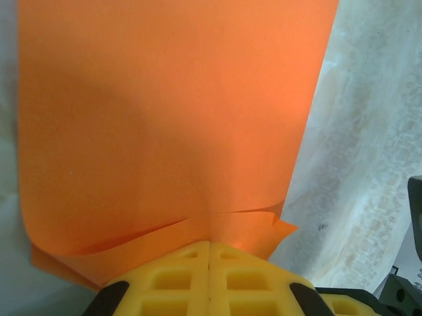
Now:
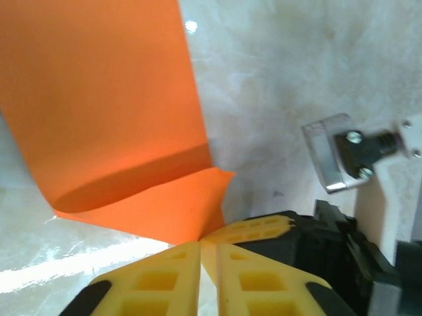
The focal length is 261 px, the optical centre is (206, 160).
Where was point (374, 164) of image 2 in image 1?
moved
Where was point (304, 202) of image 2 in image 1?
[342, 232]
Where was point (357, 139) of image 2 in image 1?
moved
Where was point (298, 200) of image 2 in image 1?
[337, 229]
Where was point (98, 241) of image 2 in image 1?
out of view
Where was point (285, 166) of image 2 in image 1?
[337, 192]
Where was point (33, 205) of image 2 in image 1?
out of view
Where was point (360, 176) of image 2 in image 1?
moved
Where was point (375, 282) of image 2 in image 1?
out of view
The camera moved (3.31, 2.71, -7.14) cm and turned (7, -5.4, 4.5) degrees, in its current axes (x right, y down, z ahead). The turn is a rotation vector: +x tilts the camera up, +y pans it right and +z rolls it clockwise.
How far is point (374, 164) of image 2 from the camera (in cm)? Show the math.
Same point in image 1: it moved, so can't triangulate
Depth ≈ 11.9 cm
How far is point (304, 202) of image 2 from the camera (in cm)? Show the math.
Same point in image 1: (342, 232)
Lens distortion: small
Without the rotation = (342, 232) rotated by (-7, 5.4, -4.5) degrees = (389, 260)
Shift in x = 389 - 304 = 85 px
Pixels from centre = 389 - 206 = 183 px
Depth = (focal length · move right - pixels from centre · move ahead) / shift = (261 · 3.31 - 183 · (-7.14)) / 85 = (863.91 - (-1306.62)) / 85 = 2170.53 / 85 = 25.5 cm
